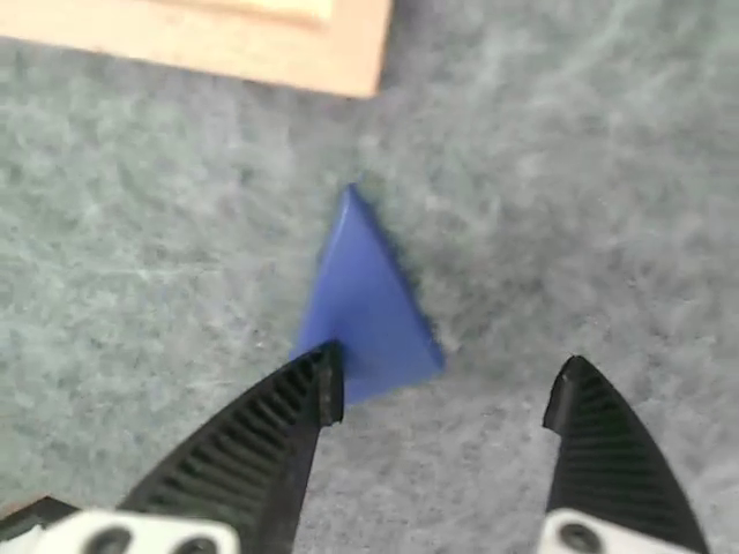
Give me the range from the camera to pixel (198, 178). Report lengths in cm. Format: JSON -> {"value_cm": 11.1}
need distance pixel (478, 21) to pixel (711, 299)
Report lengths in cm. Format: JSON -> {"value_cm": 8.3}
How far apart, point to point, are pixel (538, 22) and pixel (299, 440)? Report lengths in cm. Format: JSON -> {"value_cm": 9.0}
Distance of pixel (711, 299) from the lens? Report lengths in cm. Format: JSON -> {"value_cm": 12.2}
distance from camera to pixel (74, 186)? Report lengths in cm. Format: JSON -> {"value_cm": 11.3}
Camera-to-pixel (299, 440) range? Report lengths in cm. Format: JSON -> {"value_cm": 9.9}
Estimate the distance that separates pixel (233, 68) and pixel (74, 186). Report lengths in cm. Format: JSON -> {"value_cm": 4.8}
